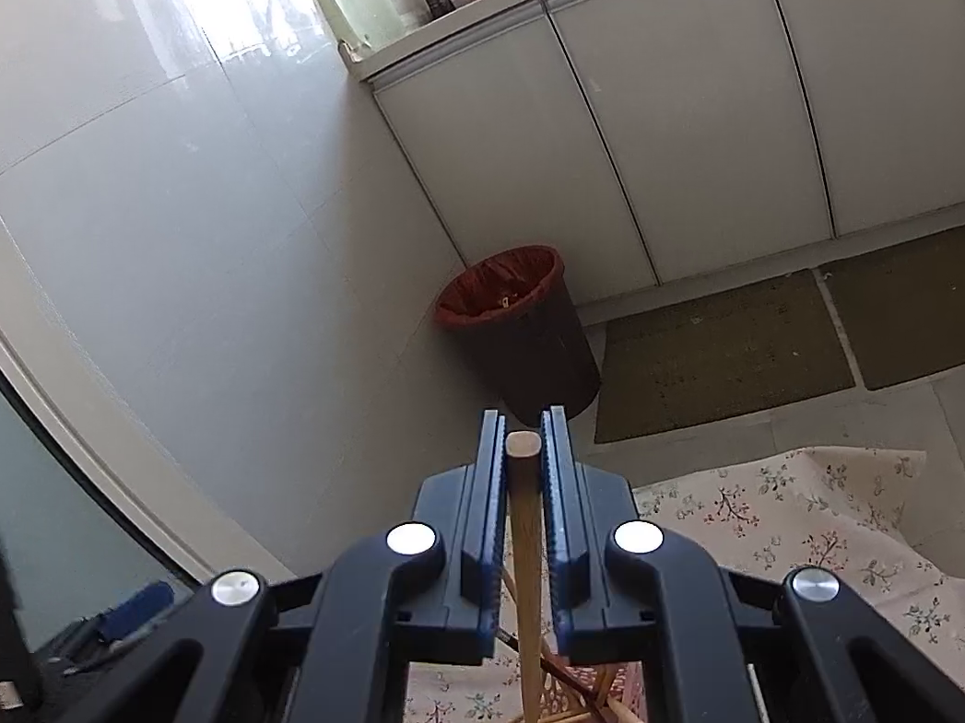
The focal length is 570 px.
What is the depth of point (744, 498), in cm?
50.5
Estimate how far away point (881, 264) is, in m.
1.058
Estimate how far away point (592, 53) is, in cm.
97.7
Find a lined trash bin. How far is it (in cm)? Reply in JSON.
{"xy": [537, 347], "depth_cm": 104.1}
